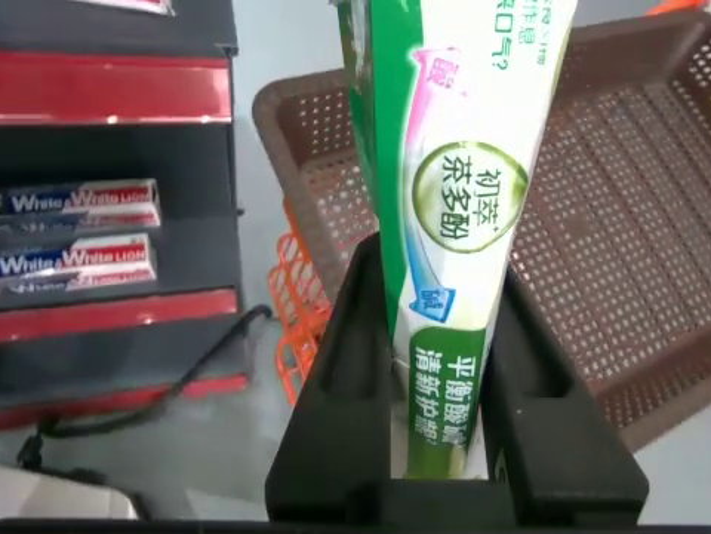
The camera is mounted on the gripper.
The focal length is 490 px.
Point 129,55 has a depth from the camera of 30 centimetres.
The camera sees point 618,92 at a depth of 53 centimetres.
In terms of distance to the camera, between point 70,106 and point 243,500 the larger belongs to point 243,500.
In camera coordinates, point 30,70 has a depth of 29 centimetres.
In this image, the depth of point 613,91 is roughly 53 centimetres.
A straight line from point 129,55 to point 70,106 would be 5 centimetres long.
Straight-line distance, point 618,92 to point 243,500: 95 centimetres.
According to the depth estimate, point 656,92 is 54 centimetres from the camera.
